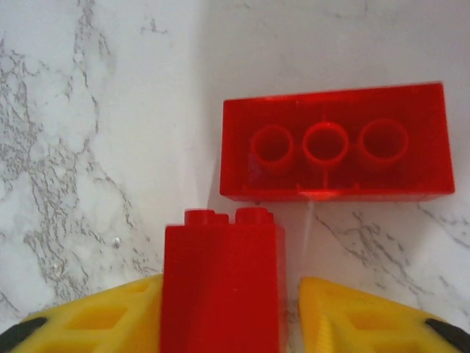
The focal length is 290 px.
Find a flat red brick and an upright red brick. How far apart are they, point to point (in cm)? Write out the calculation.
Flat red brick: pixel (334, 143), depth ≈ 8.7 cm
Upright red brick: pixel (221, 279), depth ≈ 7.6 cm
Gap across the image ≈ 5.0 cm
Depth gap = 8.7 − 7.6 = 1.1 cm
Straight-line distance = √(gap across the image² + depth gap²) = √(5.0² + 1.1²) = 5.1 cm
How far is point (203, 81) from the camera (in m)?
0.126
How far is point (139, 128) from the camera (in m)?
0.129
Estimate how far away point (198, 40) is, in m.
0.130
